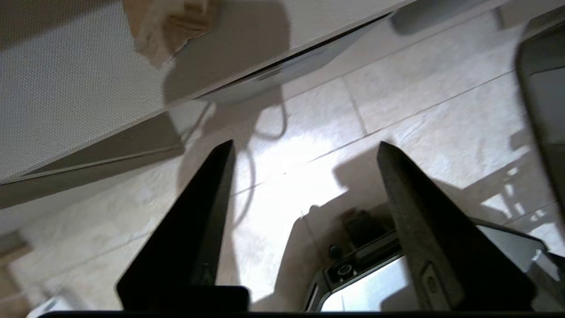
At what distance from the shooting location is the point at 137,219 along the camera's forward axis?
0.652 m

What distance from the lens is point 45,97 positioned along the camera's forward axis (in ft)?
0.657

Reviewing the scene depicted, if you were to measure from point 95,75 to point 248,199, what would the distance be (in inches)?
19.42

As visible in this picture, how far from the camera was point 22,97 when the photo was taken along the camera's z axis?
0.199 meters

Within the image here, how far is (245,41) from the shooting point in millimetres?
209

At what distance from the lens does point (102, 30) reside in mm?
199

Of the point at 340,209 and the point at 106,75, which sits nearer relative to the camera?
the point at 106,75

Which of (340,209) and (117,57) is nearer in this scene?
(117,57)

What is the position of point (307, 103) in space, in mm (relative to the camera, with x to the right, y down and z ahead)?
(59, -138, 668)

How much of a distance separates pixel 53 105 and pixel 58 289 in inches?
26.59

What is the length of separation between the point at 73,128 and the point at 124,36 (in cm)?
7.6

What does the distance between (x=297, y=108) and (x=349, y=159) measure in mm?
171

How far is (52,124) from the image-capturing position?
0.202m

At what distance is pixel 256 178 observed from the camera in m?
0.668

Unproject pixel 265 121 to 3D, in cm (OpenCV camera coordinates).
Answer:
(-4.1, -9.5, 66.3)

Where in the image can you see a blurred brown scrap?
(170, 26)

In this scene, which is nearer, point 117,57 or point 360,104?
point 117,57

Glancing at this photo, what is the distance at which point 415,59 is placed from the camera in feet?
2.223
